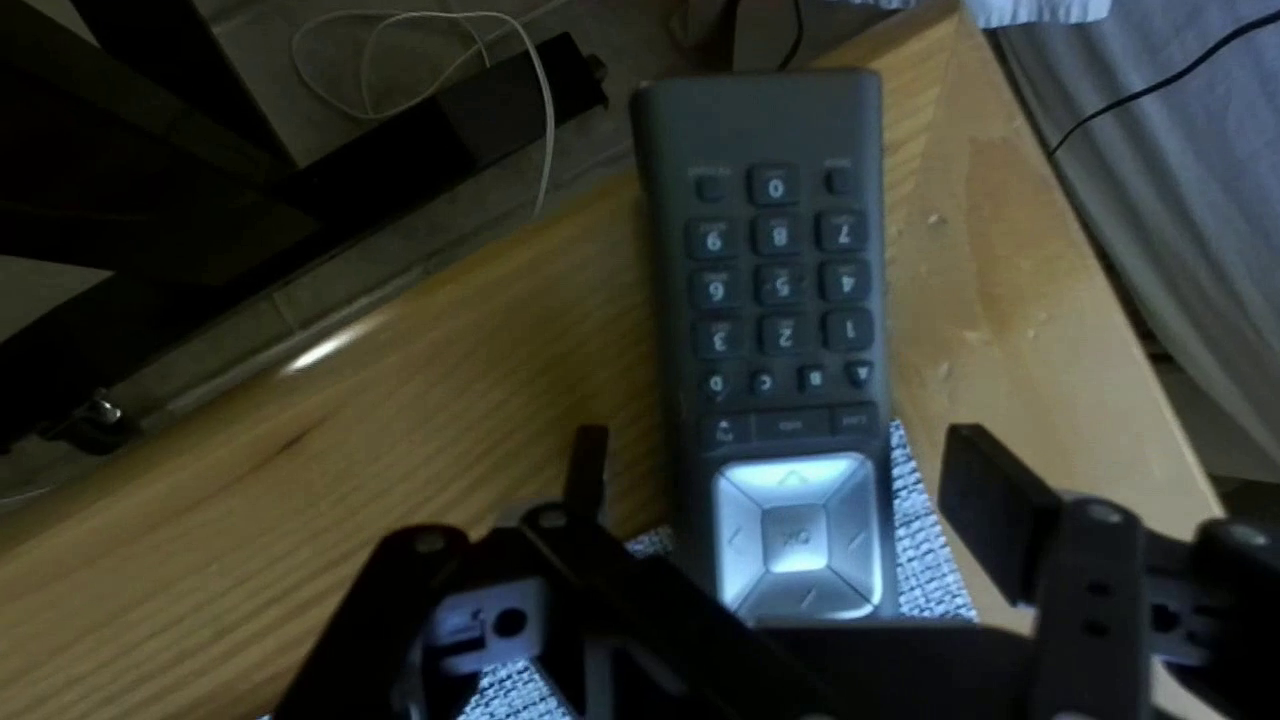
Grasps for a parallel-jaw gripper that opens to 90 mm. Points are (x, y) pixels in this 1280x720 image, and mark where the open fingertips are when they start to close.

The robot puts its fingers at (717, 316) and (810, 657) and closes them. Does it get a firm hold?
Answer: No

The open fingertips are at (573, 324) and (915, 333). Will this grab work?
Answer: Yes

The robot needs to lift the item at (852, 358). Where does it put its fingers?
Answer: [[601, 344], [900, 333]]

